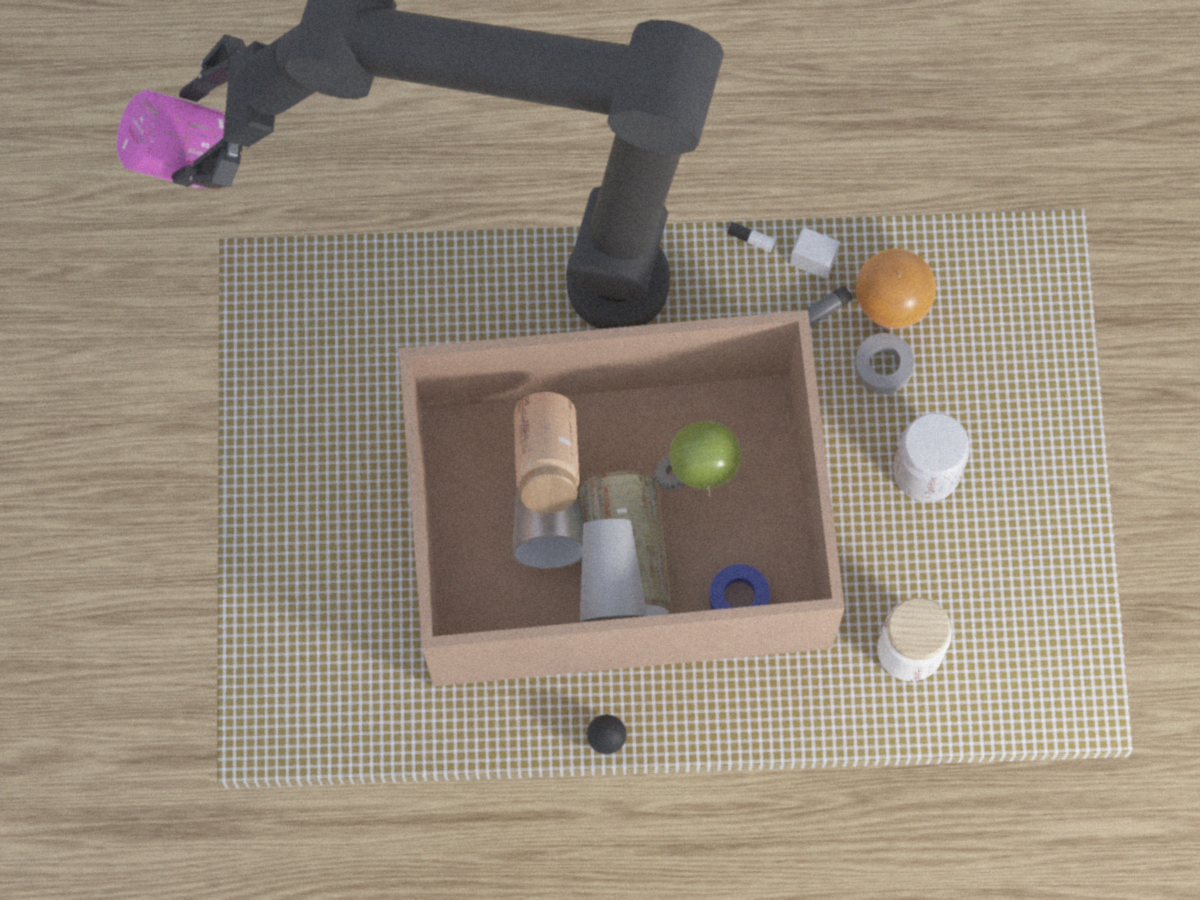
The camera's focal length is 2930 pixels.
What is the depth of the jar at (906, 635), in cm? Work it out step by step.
Actual span ≈ 6.3 cm
Edge pixels: (884, 625), (944, 652)
Apparent span = √((944 − 884)² + (652 − 625)²) = 66 px
Distance from the camera = focal length × actual span ÷ apparent span = 2930 × 6.3 ÷ 66 = 279.7 cm
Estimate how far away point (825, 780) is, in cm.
377.7
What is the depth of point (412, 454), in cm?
281.6
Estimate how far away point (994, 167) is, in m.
4.021
